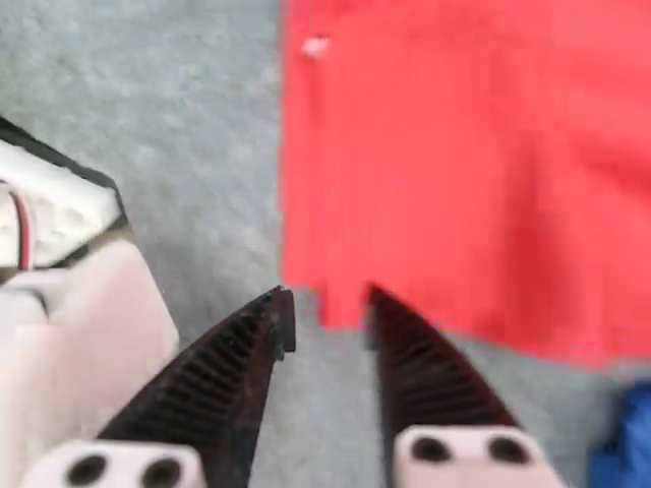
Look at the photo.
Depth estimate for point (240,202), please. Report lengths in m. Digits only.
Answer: 0.165
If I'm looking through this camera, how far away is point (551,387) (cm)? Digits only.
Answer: 20.2
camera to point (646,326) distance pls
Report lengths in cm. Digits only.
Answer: 18.1
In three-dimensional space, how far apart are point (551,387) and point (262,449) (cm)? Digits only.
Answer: 13.5
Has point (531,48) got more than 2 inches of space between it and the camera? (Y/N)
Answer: Y.
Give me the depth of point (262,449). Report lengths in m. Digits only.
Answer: 0.221
